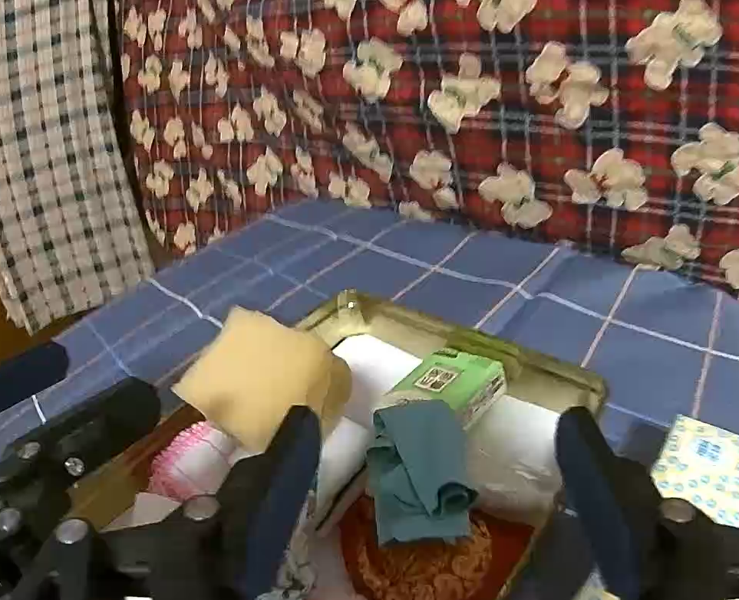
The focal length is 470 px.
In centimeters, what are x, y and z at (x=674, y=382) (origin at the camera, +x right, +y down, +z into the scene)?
(21.1, 6.0, 27.8)

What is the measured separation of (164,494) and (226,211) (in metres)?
0.672

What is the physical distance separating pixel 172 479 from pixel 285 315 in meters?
0.218

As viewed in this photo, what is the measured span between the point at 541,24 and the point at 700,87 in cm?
14.0

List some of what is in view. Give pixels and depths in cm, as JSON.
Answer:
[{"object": "teal cloth", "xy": [420, 474], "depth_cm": 17.5}, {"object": "green box", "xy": [447, 382], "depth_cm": 25.9}, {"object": "red embroidered pouch", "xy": [431, 578], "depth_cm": 16.6}, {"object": "dotted tissue pack", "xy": [734, 474], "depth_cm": 15.4}]

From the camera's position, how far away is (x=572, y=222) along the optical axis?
0.418 meters

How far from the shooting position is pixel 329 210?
606 mm

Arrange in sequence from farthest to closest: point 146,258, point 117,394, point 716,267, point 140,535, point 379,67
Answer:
point 146,258
point 379,67
point 716,267
point 117,394
point 140,535

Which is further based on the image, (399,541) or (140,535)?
(399,541)

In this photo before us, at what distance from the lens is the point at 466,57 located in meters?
0.383

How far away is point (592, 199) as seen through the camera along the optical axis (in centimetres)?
38.9

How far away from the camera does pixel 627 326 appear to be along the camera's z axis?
0.335m

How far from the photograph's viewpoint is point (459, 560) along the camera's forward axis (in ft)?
0.557

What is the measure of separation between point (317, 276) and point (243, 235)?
0.162 m

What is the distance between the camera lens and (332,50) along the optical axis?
47.1 cm

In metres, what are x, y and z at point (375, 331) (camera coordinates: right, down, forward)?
(0.004, 0.023, 0.342)

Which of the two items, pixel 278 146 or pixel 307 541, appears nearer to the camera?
pixel 307 541

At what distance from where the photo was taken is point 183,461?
0.715 ft
